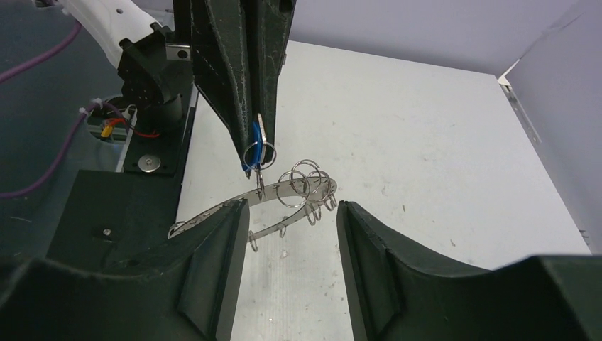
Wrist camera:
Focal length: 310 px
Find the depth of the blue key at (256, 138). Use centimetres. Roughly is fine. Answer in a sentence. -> The blue key at (256, 138) has a depth from the camera of 16 centimetres.
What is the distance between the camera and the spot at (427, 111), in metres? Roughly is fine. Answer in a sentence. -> The spot at (427, 111) sits 0.65 metres from the camera.
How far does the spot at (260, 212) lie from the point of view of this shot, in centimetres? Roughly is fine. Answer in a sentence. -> The spot at (260, 212) has a depth from the camera of 44 centimetres.
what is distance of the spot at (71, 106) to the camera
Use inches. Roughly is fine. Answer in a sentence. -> In camera coordinates, the spot at (71, 106) has a depth of 18 inches.
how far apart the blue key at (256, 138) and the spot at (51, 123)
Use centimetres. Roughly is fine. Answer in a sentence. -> Measured point to point, the blue key at (256, 138) and the spot at (51, 123) are 44 centimetres apart.
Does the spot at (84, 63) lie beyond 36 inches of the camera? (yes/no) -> no
